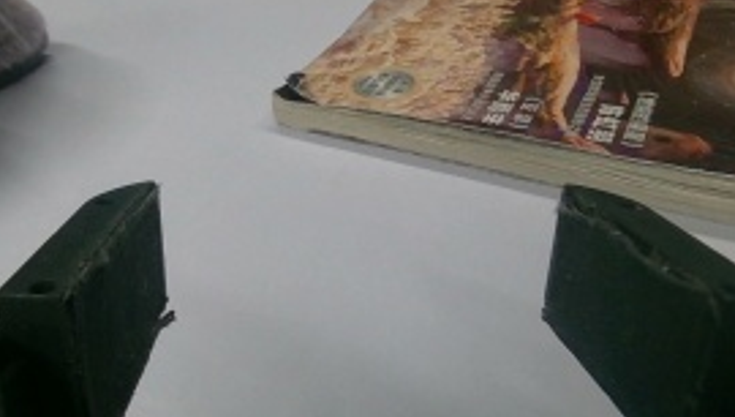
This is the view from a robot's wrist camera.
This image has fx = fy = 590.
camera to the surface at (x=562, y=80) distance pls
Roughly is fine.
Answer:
Somewhere near 22 cm.
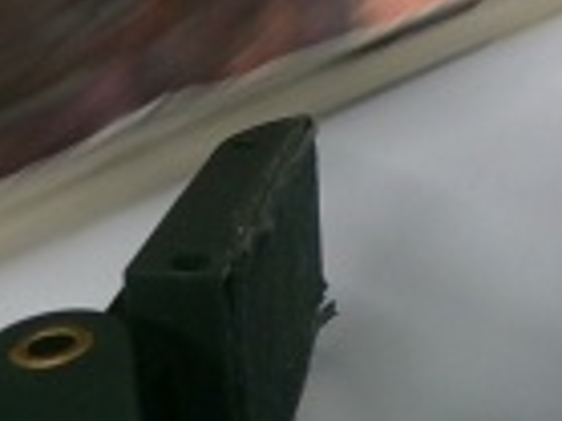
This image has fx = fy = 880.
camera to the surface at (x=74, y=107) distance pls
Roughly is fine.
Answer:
Somewhere near 12 cm.
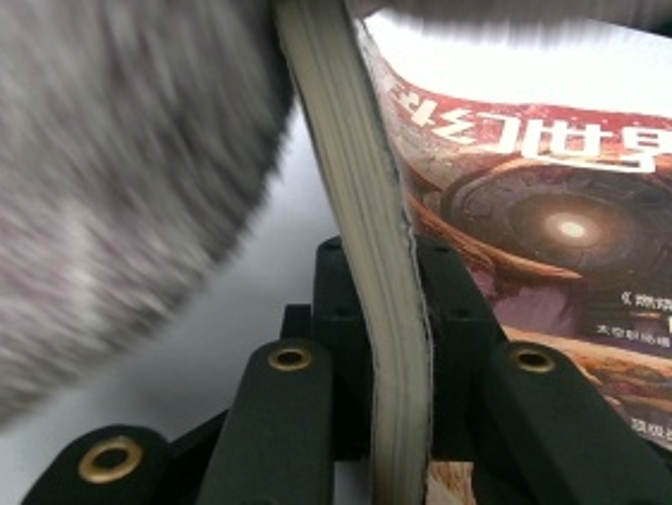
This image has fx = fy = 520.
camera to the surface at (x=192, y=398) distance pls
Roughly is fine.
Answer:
Somewhere near 15 cm.
